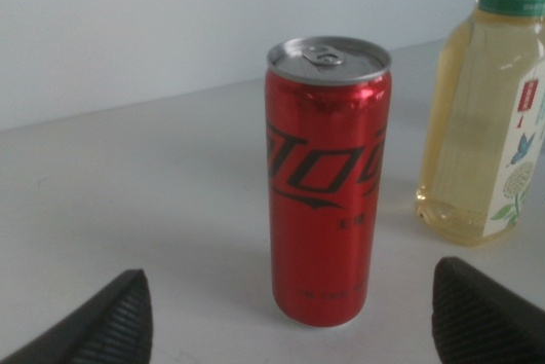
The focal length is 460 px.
the tea bottle target offset from the jaw tips (mm; count right and down and forward as positive)	(120, -3, 168)
left or right from the fingertips to the can	right
jaw tips to the can forward along the tool axis (mm)	88
